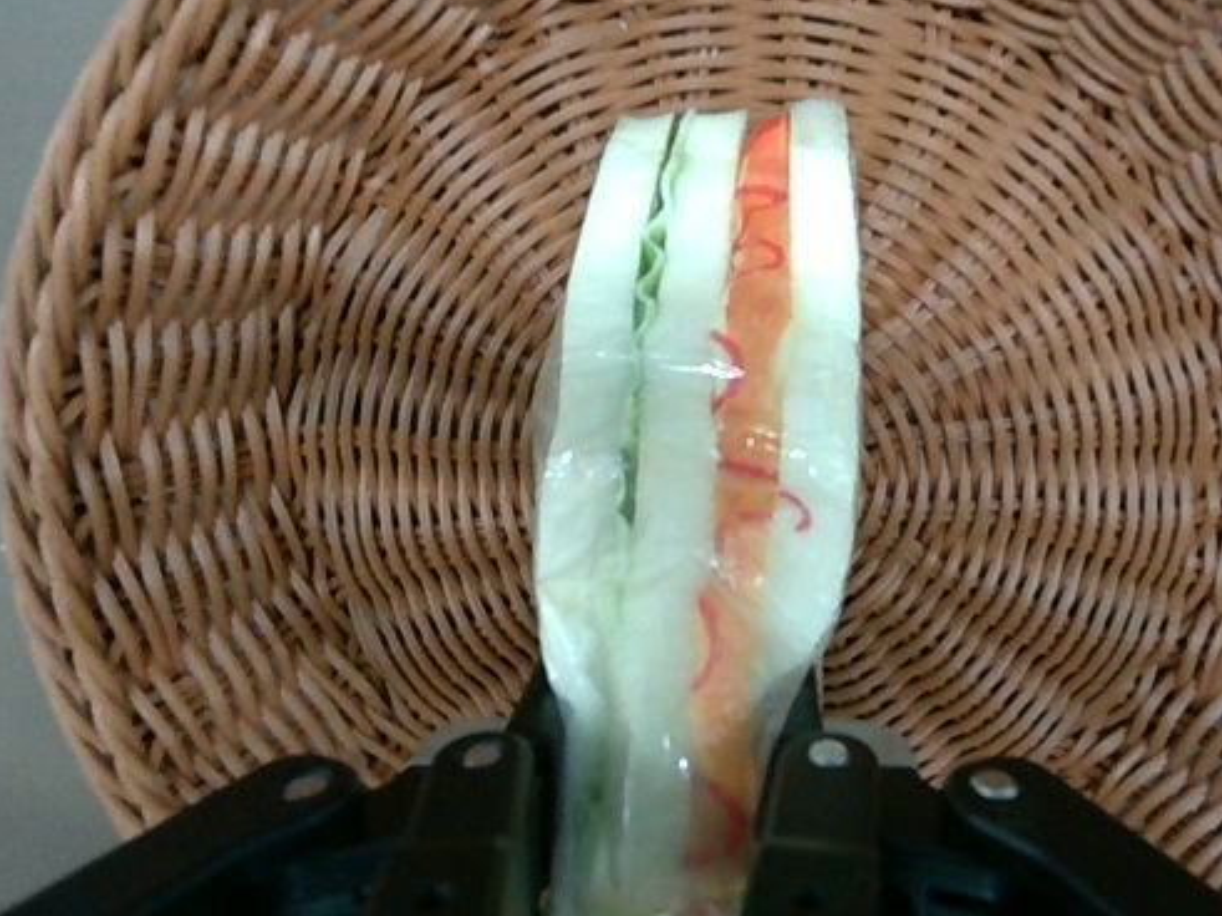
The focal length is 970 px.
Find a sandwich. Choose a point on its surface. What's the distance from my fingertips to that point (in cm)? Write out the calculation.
Where the fingertips would meet: at (684, 680), depth ≈ 16.3 cm
Sandwich: at (698, 586), depth ≈ 13.7 cm
Forward = object depth - fingertip depth = 13.7 - 16.3 = -2.6 cm
Right of the fingertips ≈ 0.4 cm
Down from the fingertips ≈ -2.2 cm
Distance = sqrt(forward^2 + right^2 + down^2) = sqrt((-2.6)^2 + 0.4^2 + (-2.2)^2) = 3.4 cm
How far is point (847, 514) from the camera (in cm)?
14.5
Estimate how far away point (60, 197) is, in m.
0.177
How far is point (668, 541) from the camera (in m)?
0.139
